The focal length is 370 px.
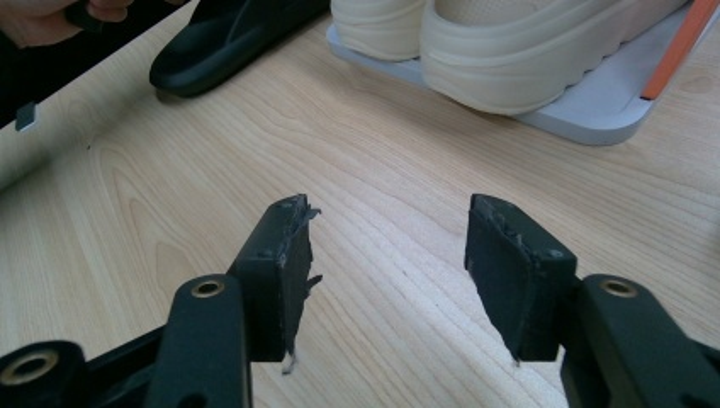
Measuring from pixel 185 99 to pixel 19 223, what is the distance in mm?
169

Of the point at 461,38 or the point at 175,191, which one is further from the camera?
the point at 175,191

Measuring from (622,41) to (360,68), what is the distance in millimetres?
172

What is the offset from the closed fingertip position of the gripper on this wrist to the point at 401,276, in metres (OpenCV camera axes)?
(0.013, 0.030, 0.076)

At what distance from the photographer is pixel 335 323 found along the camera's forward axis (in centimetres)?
18.4

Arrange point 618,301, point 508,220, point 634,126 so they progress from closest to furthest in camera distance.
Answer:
point 618,301 → point 508,220 → point 634,126

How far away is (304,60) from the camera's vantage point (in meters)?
0.320

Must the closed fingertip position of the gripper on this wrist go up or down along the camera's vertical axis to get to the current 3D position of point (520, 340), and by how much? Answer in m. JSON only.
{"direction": "down", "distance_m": 0.022}

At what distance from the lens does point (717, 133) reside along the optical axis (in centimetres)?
18.5

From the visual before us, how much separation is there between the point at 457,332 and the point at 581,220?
0.082 metres

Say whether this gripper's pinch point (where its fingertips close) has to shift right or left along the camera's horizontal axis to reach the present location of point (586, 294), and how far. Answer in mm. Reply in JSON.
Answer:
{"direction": "right", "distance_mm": 33}

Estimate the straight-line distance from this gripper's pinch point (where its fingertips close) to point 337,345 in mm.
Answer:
92

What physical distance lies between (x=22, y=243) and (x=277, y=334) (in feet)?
1.068

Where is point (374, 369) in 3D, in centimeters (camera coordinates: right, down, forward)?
(0.7, 7.5, 16.7)

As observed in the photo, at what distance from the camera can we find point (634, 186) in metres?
0.181

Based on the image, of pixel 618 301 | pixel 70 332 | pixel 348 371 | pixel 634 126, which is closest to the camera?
pixel 618 301

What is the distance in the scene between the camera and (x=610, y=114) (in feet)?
0.636

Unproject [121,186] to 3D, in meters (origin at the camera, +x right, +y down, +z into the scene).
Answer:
(-0.190, -0.014, 0.293)

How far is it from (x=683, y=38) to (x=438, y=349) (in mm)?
187

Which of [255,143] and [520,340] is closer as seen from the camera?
[520,340]

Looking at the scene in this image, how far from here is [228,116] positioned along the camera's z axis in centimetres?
30.5

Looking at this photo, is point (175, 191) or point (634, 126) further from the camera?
point (175, 191)

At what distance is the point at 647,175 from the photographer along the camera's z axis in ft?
0.597

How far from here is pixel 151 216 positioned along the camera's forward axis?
0.863 ft

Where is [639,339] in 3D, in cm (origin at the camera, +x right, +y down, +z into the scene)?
(4.2, 2.1, 5.5)

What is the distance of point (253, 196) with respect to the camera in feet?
0.810

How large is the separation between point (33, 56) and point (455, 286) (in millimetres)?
537
